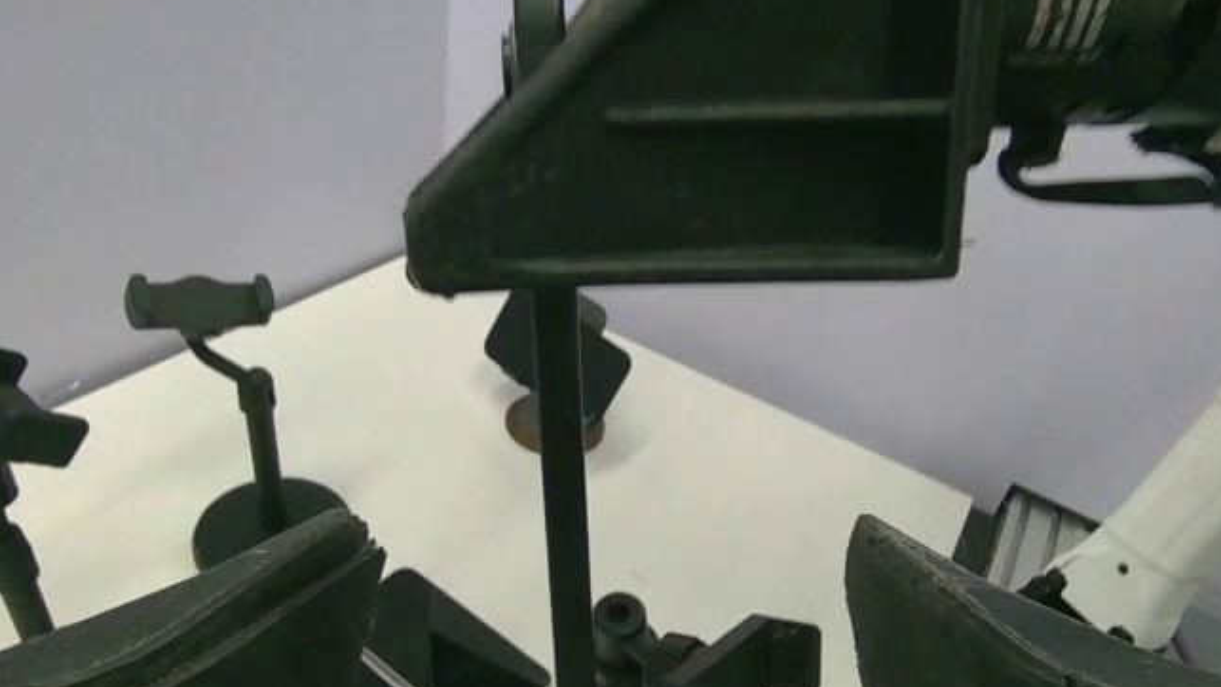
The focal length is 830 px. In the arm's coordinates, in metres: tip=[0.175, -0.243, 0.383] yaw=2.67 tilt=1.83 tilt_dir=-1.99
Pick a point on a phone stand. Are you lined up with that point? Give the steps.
Phone stand: pixel (198, 306)
Going straight down, the gripper lands at: (606, 525)
Gap right in the image ≈ -0.234 m
Gap up in the image ≈ 0.317 m
Image right, in the arm's axes = (cos(yaw), sin(yaw)) = (cos(2.67), sin(2.67)) = (-0.891, 0.454)
Image up, in the arm's axes = (-sin(yaw), cos(yaw)) = (-0.454, -0.891)
Move = gap right · image right + gap up · image up = -0.234 · (-0.891, 0.454) + 0.317 · (-0.454, -0.891) = (0.065, -0.389) m
Goal = tip + move = (0.175, -0.243) + (0.065, -0.389) = (0.240, -0.632) m
Distance to move = √(0.065² + (-0.389)²) = 0.394 m
Lined up (within 0.02 m)? 0.394 ≥ 0.02, so no
